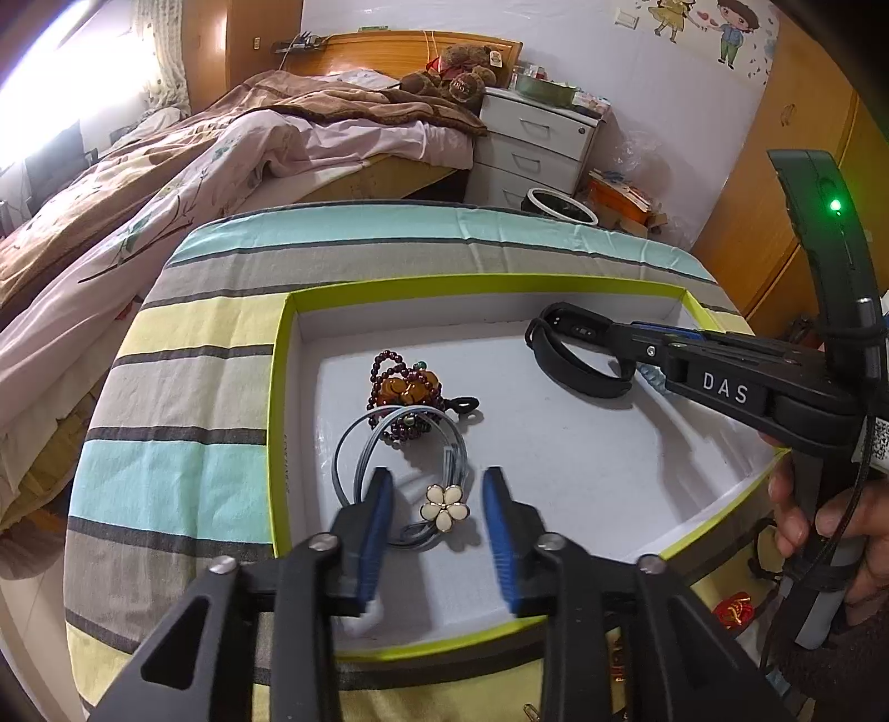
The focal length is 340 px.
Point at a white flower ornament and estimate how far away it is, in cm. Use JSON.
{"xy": [443, 507], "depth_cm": 11.5}
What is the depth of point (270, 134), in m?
0.420
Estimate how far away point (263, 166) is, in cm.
47.7
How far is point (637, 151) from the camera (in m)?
1.009
